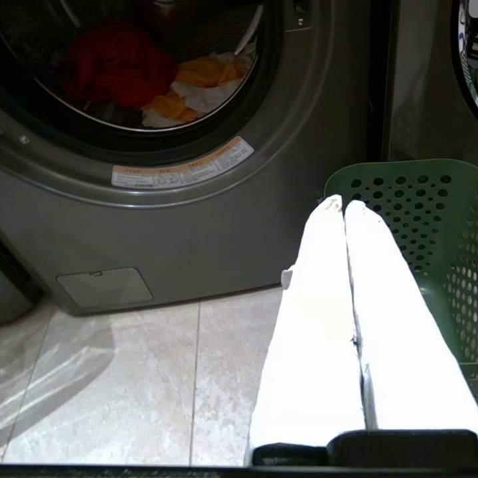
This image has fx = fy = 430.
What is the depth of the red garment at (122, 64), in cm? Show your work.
Actual size ≈ 23.5 cm
Opposite edges: (67, 56), (176, 72)
Size in pixels = sqrt((176 - 67)^2 + (72 - 56)^2) = 110 px
Distance = focal length * actual size / size in pixels = 430 * 23.5 / 110 = 91.9 cm
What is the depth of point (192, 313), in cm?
92.5
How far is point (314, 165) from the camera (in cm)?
74.4
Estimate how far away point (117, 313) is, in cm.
93.7
